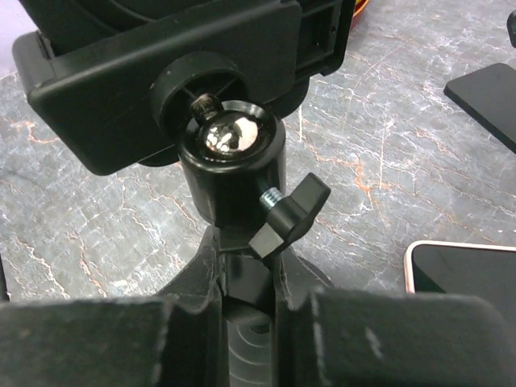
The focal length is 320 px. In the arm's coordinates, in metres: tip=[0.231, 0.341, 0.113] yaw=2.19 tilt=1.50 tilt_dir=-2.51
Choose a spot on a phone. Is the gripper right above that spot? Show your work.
Phone: at (466, 269)
Spot straight below the gripper: (252, 238)
Error right in the image ≈ 0.135 m
Error up in the image ≈ 0.012 m (measured parallel to the ground, though from here the point appears below the landing spot)
Image right, in the arm's axes = (cos(yaw), sin(yaw)) = (cos(2.19), sin(2.19)) = (-0.580, 0.814)
Image up, in the arm's axes = (-sin(yaw), cos(yaw)) = (-0.814, -0.580)
Move = error right × image right + error up × image up = 0.135 × (-0.580, 0.814) + 0.012 × (-0.814, -0.580) = (-0.088, 0.103) m
New position = tip + move = (0.231, 0.341) + (-0.088, 0.103) = (0.143, 0.444) m
Length of the move = √((-0.088)² + 0.103²) = 0.135 m
Lined up (within 0.02 m)? 0.135 ≥ 0.02, so no
